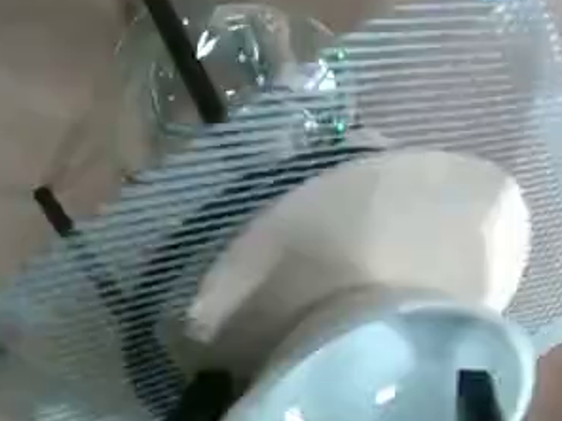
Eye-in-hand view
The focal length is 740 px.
Input: From where the camera stands, is the spot at (99, 205) or the spot at (420, 236) closer?
Output: spot at (420, 236)
Input: What's the distance from my viewpoint to the crucible seen at (374, 342), in centimeters? Roughly is fine. Leave out the unit.
Output: 15
Input: From the camera, how far is the spot at (247, 351), in centimeters? Roughly is fine. Leave out the unit.
Output: 15
Input: Find the distance between the spot at (384, 109) and the camera. I need it in centimeters. Roughly is fine. Leave out the unit.
Output: 14
Input: How far off is the spot at (236, 287) from whoever took this picture, in centimeters? Roughly is fine. Leave out the unit.
Output: 15
Input: Please give distance of the crucible seen at (374, 342) from the spot at (171, 258). I need it in centimeters. Roughly is fine. Leave out the unit.
Output: 4
Input: What's the camera's distance to the spot at (234, 112), in centimeters? Roughly is fine. Leave out the unit.
Output: 14
